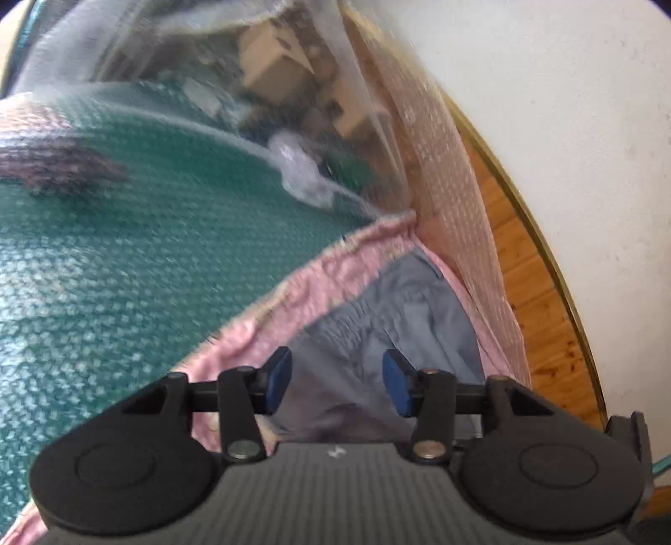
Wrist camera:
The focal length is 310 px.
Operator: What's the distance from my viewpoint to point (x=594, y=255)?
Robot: 47.3 centimeters
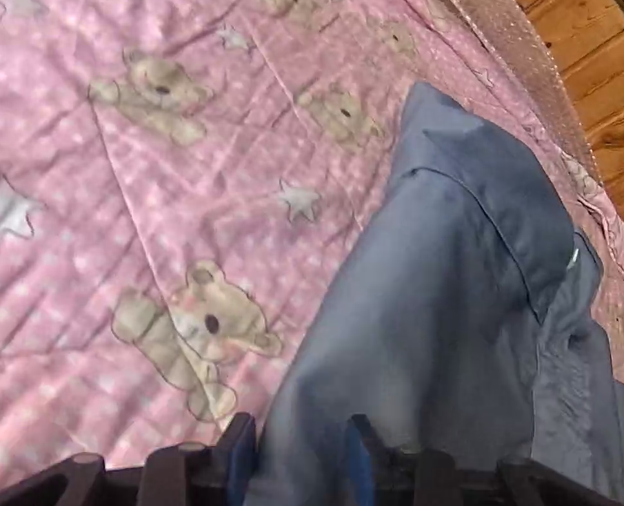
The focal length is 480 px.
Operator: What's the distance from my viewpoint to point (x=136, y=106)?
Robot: 19.9 centimeters
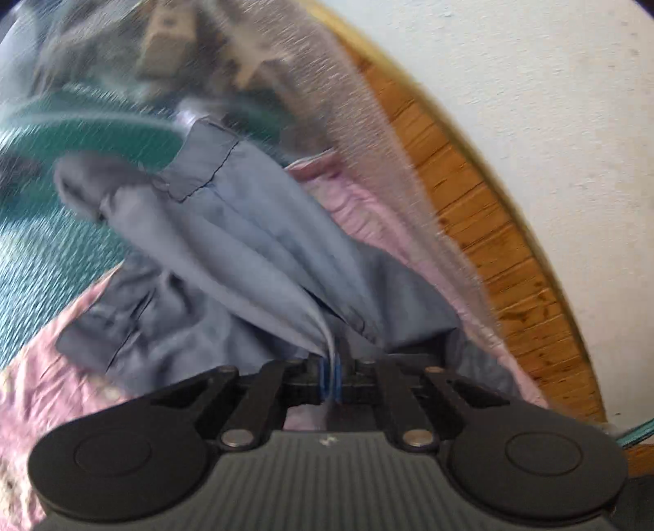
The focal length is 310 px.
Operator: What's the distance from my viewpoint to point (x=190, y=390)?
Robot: 8.1 centimeters
